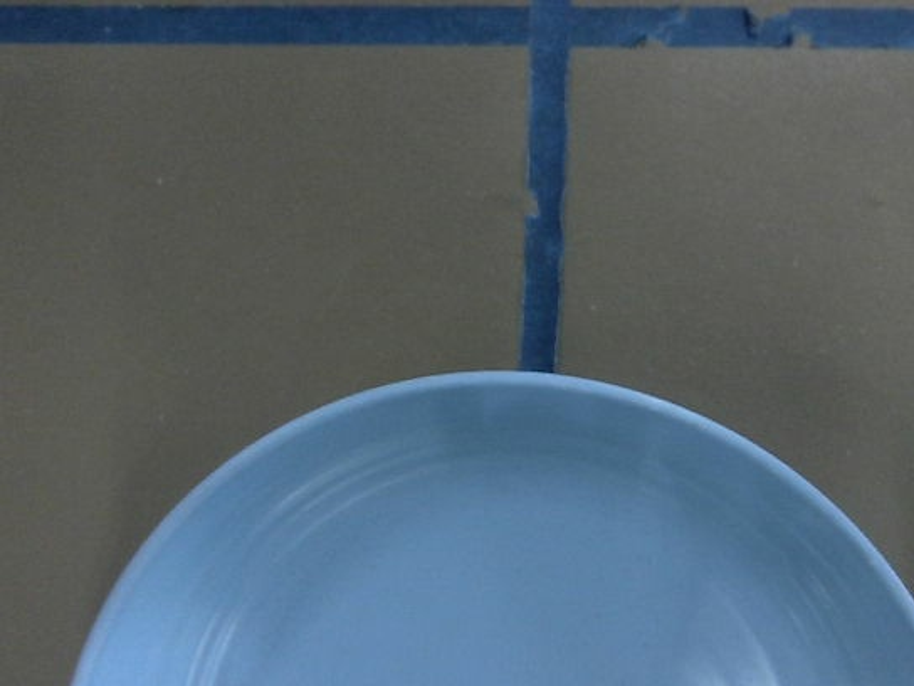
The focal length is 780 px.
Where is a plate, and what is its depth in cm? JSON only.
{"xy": [422, 587], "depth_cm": 18.6}
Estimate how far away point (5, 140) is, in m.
0.195
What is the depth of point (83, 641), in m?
0.195
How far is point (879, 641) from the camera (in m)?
0.169
